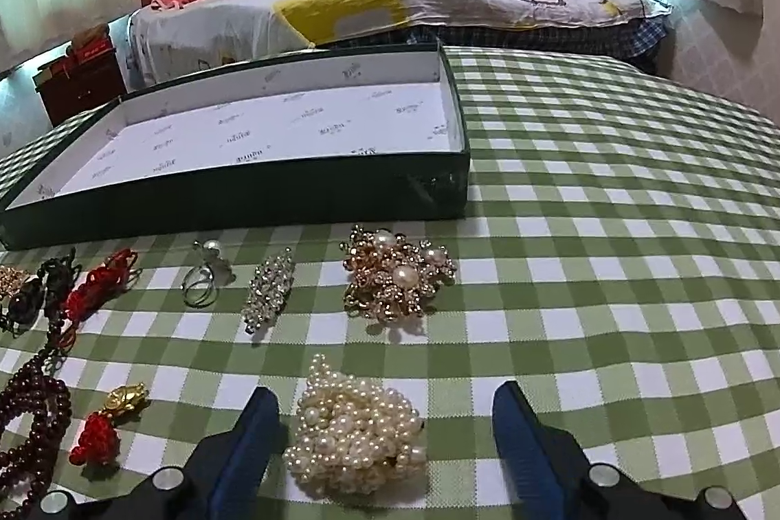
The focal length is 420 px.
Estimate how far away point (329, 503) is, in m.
0.107
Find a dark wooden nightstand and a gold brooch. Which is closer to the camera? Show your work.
Dark wooden nightstand: at (93, 82), depth: about 156.0 cm
Gold brooch: at (395, 272), depth: about 15.2 cm
Compare the depths: 15.2 < 156.0
Answer: gold brooch
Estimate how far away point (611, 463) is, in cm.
10.5
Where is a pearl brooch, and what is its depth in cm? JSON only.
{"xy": [357, 430], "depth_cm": 10.4}
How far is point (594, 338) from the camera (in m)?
0.139
